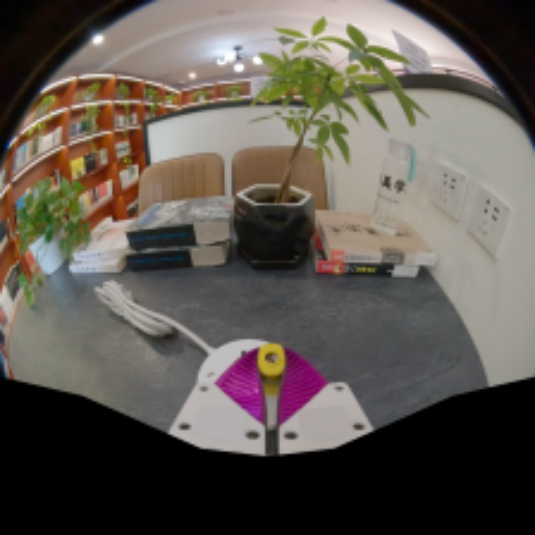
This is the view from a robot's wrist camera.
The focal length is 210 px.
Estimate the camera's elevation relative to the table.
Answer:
Around 22.3 centimeters.
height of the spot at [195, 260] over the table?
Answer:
Around 1.7 centimeters.
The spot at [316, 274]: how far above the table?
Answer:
Around 0.0 centimeters.
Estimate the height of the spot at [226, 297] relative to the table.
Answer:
Around 0.0 centimeters.
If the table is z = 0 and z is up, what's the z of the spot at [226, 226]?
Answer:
Around 7.5 centimeters.
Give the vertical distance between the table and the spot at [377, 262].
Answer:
Around 3.2 centimeters.
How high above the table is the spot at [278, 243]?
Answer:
Around 5.9 centimeters.
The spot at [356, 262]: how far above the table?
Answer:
Around 3.1 centimeters.
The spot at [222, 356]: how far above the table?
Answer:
Around 3.1 centimeters.
